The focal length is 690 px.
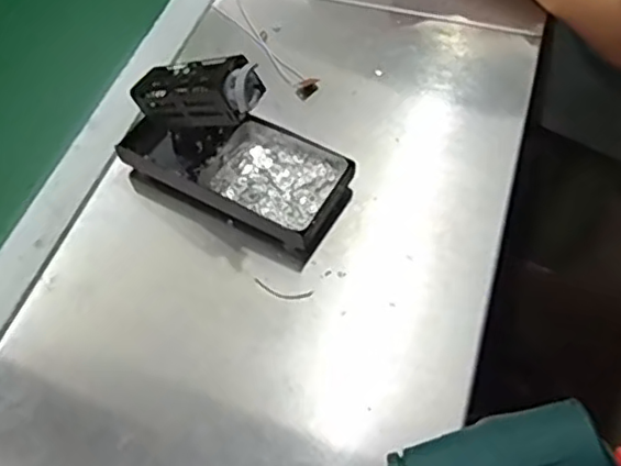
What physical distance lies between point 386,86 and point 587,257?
71.4 cm

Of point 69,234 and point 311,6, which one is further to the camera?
point 311,6

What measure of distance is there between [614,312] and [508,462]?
38.39 inches

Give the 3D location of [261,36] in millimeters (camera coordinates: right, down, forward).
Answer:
(-45, -176, 608)

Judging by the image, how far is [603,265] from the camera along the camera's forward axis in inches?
45.51

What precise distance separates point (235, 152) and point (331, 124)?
0.094 m

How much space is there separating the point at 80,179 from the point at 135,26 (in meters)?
0.444

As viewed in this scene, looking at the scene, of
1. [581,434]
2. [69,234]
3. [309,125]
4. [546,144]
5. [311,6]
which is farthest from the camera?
[546,144]

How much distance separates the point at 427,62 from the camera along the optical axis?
58.7 centimetres

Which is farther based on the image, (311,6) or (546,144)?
(546,144)

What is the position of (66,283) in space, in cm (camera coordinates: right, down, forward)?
(-16.9, 3.4, 47.9)

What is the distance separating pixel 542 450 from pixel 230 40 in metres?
0.444

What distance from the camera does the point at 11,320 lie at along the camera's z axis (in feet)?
1.548

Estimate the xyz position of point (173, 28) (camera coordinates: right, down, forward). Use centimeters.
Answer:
(-12.6, -18.8, 62.0)

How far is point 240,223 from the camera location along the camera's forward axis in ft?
1.635

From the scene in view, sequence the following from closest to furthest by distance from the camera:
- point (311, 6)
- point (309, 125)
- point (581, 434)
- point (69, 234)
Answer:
point (581, 434)
point (69, 234)
point (309, 125)
point (311, 6)

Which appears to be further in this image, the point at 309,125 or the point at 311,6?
the point at 311,6

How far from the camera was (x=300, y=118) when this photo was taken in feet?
1.873

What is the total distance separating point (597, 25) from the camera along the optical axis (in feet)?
1.940

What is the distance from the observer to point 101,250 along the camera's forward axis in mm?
495

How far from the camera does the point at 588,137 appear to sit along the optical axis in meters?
0.848

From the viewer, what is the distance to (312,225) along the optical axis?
478mm

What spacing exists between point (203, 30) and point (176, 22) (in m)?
0.028
